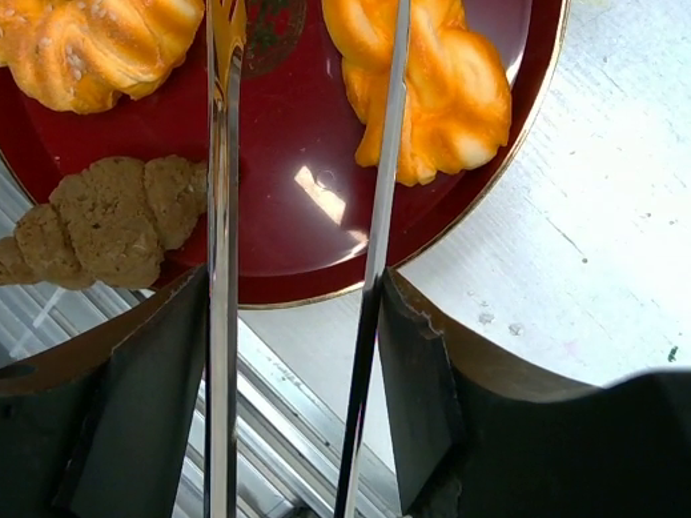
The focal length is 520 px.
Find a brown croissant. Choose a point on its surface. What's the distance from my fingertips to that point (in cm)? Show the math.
Where the fingertips would meet: pixel (293, 279), depth ≈ 14.9 cm
Brown croissant: pixel (107, 227), depth ≈ 23.7 cm
Ahead = object depth - fingertip depth = 23.7 - 14.9 = 8.8 cm
Right of the fingertips ≈ -8.9 cm
Down from the fingertips ≈ -1.4 cm
Distance = √(ahead² + right² + down²) = √(8.8² + (-8.9)² + (-1.4)²) = 12.6 cm
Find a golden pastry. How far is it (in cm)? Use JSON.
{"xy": [100, 43], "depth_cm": 23.6}
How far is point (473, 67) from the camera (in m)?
0.225
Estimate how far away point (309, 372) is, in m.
0.292
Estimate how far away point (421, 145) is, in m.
0.235
